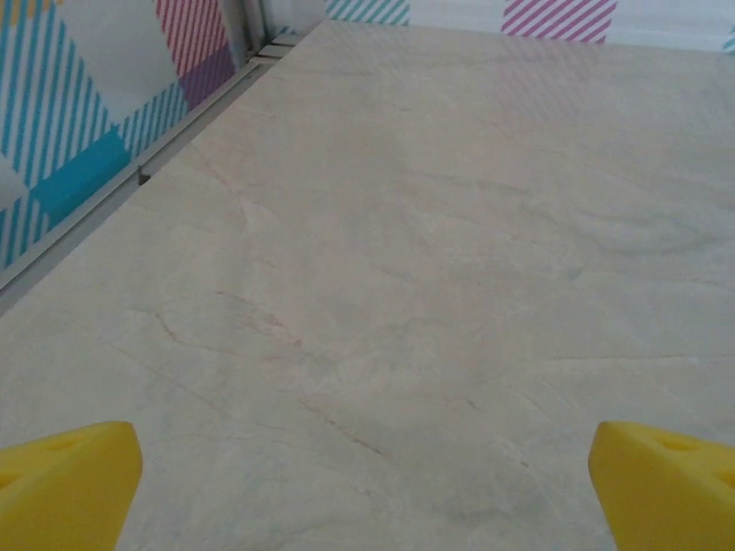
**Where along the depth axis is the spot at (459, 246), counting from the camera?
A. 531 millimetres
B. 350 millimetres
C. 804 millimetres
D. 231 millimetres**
D. 231 millimetres

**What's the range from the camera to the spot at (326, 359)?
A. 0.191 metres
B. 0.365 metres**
A. 0.191 metres

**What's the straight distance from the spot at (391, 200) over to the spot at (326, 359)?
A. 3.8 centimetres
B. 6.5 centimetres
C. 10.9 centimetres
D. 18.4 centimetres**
C. 10.9 centimetres

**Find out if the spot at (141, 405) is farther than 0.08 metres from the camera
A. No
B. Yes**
B. Yes

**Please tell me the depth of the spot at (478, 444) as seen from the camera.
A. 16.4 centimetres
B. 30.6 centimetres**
A. 16.4 centimetres

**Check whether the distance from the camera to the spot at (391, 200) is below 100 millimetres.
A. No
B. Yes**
A. No

